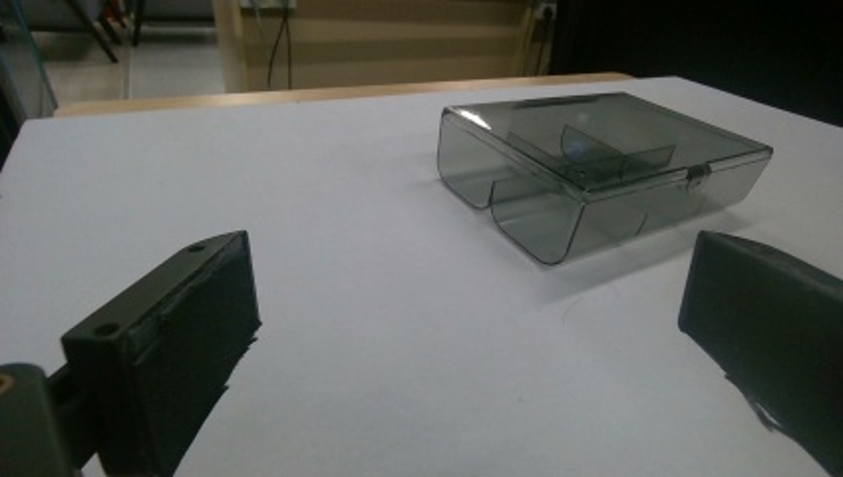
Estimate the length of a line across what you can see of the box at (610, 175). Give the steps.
Actual span: about 20.7 cm
Endpoints: (452, 188), (767, 164)
Span in pixels = sqrt((767 - 452)^2 + (188 - 164)^2) = 316 px
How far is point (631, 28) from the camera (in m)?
1.23
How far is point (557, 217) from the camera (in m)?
0.22
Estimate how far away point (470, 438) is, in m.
0.15
